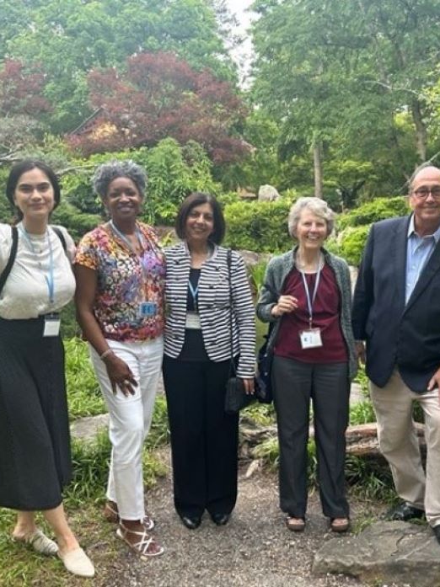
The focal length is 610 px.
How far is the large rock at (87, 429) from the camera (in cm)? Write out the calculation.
Opposite edges: (70, 431), (108, 425)
Real size ≈ 26.5 cm
Size in pixels = √((108 - 70)² + (431 - 425)²) = 38 px
Distance = focal length · real size / size in pixels = 610 · 26.5 / 38 = 425.4 cm
